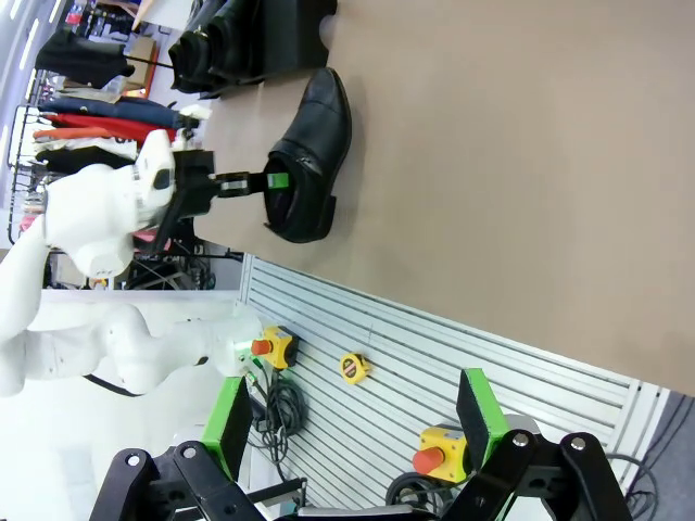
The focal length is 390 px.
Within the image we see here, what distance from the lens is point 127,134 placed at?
1.541m

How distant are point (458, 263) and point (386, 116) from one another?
9.74 inches

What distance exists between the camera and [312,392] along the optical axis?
890 millimetres

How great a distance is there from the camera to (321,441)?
2.833ft

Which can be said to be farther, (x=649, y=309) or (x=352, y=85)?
(x=352, y=85)

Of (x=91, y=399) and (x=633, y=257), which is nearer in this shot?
(x=633, y=257)

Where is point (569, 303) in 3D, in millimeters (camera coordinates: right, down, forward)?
(233, 36, 368)

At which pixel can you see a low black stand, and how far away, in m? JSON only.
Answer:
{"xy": [292, 49], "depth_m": 0.616}

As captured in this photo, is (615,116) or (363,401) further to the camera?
(363,401)

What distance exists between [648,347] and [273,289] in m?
0.855

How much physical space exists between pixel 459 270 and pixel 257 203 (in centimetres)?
48.9

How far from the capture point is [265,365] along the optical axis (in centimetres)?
96.2

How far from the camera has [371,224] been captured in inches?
22.68

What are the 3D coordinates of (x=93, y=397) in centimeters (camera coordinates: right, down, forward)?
(-114.7, 58.4, 146.9)

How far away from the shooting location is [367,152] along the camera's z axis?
1.911 feet

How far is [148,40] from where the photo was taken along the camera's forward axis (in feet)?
15.660

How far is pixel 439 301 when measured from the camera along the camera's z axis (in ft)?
1.609

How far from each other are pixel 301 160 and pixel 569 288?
386mm
